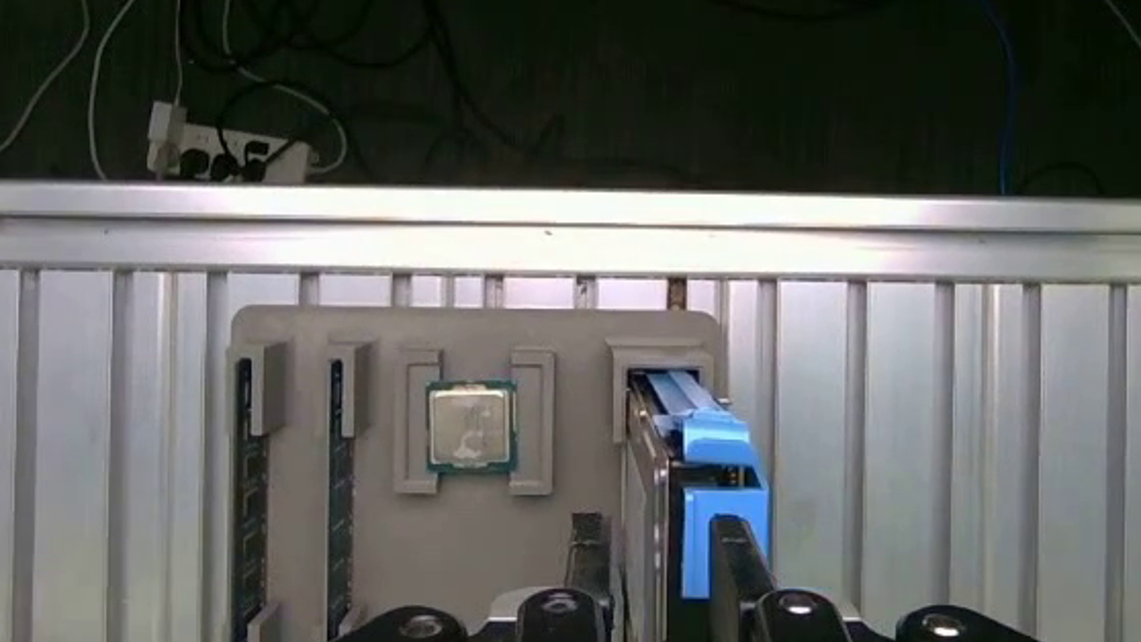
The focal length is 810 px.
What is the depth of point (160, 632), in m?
0.344
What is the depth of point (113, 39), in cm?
117.0
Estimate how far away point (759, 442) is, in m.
0.355
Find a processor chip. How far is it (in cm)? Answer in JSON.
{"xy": [469, 416], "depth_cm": 33.1}
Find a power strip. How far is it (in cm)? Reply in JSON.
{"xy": [187, 150], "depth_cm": 115.0}
